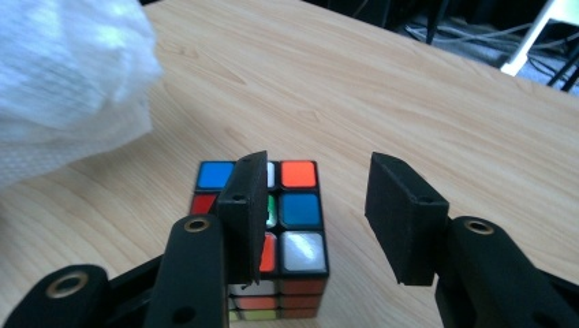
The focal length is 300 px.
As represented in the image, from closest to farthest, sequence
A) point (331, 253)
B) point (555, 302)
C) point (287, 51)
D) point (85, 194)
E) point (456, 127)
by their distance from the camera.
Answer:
point (555, 302), point (331, 253), point (85, 194), point (456, 127), point (287, 51)

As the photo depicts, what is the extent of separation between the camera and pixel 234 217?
72 mm

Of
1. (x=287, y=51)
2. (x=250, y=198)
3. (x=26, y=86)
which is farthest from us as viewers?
(x=287, y=51)

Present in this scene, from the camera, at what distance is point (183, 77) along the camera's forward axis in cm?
28.7

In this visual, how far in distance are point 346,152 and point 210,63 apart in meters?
0.175

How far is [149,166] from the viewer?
0.691 ft

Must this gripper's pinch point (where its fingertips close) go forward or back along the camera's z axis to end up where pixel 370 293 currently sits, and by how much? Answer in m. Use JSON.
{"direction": "forward", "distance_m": 0.043}

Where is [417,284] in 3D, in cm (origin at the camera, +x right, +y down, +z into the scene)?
(3.6, 3.3, 8.2)

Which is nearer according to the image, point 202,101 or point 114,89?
point 114,89

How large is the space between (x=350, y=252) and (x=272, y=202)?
83mm

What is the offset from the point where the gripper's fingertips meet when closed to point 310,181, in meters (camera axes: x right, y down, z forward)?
(0.000, -0.002, 0.006)

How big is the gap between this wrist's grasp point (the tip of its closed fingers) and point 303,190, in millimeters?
4

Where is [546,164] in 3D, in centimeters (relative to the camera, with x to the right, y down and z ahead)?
(19.1, 0.0, 21.7)

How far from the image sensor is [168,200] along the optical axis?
0.191 m

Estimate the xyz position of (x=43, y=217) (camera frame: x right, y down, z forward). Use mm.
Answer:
(-152, 33, 181)

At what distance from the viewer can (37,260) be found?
0.537ft

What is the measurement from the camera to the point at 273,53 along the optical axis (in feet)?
1.044

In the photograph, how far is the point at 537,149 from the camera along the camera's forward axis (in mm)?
228

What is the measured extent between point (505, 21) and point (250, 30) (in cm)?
185.9

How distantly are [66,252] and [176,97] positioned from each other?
14.9 centimetres

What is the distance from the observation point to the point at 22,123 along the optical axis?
4.49 inches

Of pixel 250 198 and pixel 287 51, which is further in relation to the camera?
pixel 287 51

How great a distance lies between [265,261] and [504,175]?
19.9 centimetres

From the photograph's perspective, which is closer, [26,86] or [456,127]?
[26,86]

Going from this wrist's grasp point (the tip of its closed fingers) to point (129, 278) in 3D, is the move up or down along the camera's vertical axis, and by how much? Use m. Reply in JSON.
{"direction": "down", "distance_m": 0.017}

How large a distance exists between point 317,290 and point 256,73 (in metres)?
0.232

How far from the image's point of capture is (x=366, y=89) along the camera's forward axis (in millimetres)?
277
